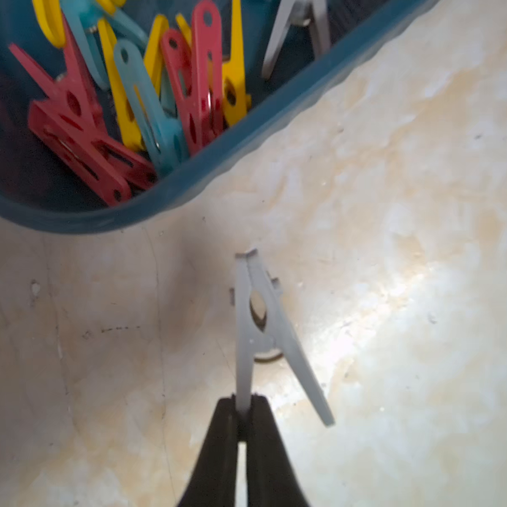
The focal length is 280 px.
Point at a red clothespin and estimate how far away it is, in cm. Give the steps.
Location: (194, 66)
Edges: (169, 78), (221, 76)
Apparent size = √((221 - 169)² + (78 - 76)²) = 52 px
Physical size ≈ 2.2 cm
Depth = focal length × physical size / apparent size = 280 × 2.2 / 52 = 11.8 cm
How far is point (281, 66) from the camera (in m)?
0.132
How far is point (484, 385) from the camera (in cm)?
13.7
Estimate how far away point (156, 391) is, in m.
0.146
